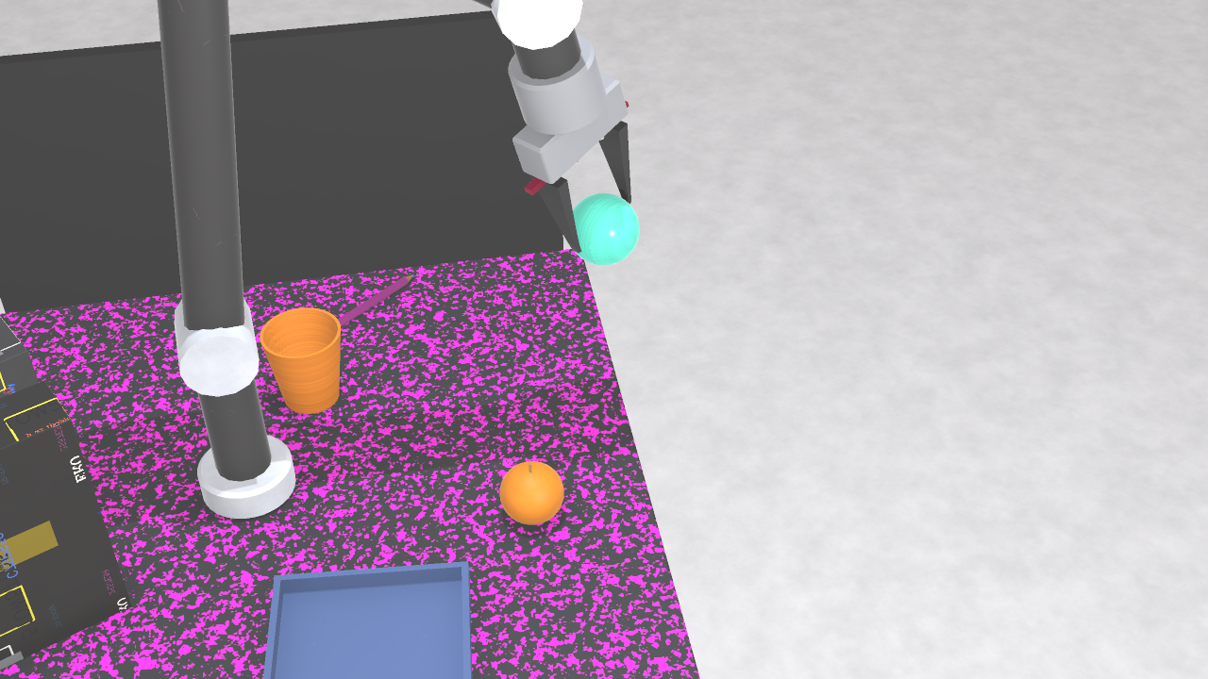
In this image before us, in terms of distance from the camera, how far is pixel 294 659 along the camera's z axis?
128.4cm

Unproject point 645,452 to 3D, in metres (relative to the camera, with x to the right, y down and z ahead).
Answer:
(0.069, 0.188, 2.506)

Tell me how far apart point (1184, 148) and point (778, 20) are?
101.1cm

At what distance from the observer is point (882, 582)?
227.9 centimetres

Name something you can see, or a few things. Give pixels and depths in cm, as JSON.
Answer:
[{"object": "pencil", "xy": [374, 300], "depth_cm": 166.1}, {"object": "cup", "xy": [308, 372], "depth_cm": 148.5}]

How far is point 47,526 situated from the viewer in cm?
123.3

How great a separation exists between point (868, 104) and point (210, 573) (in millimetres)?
2333

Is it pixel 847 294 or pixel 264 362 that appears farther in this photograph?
pixel 847 294

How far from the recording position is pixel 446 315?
1651 mm

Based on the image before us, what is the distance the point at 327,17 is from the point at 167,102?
2641 mm

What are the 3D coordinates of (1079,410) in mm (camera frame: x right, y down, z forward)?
(814, 122, 2571)

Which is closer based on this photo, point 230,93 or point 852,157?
point 230,93

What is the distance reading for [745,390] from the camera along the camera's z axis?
8.601 ft

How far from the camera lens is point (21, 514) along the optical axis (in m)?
1.211

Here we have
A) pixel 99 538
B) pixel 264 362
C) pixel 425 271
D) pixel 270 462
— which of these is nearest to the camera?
pixel 99 538

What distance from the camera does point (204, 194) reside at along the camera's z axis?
3.965ft

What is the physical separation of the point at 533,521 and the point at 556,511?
0.023 metres

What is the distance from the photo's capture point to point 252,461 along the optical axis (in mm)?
1397
